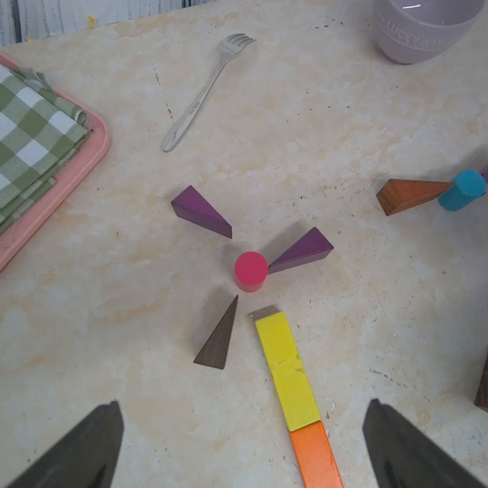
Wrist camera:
For alignment with the orange bar near (x=314, y=456), the direction of travel is right.
Relative to the jaws and in their own frame, the blue cylinder near (x=463, y=190) is 22.2 cm right, 2.4 cm up and 20.3 cm forward.
Judging by eye, the orange-brown wedge near (x=406, y=196) is 26.8 cm from the camera.
The forward distance from the fingertips along the gripper's axis to the yellow bar near (x=287, y=371) is 10.6 cm.
To be in line with the yellow bar near (x=287, y=371), the fingertips should slide 4.5 cm right.
For the jaws to point directly at the orange-brown wedge near (x=406, y=196), the camera frame direction is up.
From the hand camera's perspective, the orange bar near (x=314, y=456) is offset from the gripper centerline by 14.3 cm down.
I need to move sideways to line up with the orange-brown wedge near (x=406, y=196), and the move is 16.8 cm right.
